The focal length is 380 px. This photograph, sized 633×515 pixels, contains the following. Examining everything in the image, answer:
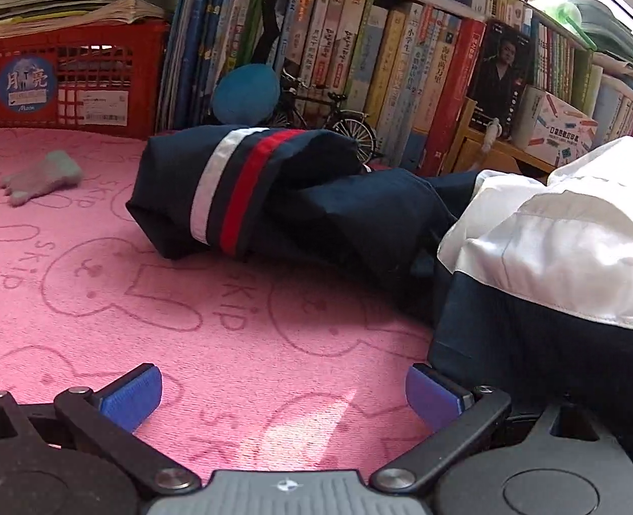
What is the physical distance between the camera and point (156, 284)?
197mm

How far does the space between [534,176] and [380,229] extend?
0.377m

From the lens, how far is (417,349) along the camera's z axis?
0.681 feet

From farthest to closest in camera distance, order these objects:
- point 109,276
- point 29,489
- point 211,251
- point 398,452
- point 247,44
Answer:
point 247,44 → point 211,251 → point 109,276 → point 398,452 → point 29,489

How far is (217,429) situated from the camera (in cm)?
13.8

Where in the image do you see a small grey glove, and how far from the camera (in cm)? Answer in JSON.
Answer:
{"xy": [40, 182], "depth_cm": 23.9}

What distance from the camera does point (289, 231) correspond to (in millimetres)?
191

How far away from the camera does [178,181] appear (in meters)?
0.180

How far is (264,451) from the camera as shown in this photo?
136 mm

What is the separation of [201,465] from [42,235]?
0.186 m

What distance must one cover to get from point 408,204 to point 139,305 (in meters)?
0.155

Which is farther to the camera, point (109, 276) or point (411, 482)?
point (109, 276)

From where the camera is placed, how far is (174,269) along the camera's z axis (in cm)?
21.1

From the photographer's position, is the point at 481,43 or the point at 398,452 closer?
the point at 398,452

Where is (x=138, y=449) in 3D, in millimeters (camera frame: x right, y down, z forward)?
(-35, 38, 63)

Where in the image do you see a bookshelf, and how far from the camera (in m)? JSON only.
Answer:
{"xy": [414, 61], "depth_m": 0.407}

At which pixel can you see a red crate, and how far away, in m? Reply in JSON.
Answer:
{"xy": [50, 86], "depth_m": 0.324}

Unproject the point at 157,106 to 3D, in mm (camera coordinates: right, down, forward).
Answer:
(-172, -169, 367)

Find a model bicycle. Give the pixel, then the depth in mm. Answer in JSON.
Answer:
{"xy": [338, 117], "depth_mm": 423}

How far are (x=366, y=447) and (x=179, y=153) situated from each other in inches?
6.59

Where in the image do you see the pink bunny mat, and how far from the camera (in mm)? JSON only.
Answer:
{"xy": [50, 314], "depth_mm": 156}

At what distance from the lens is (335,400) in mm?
166
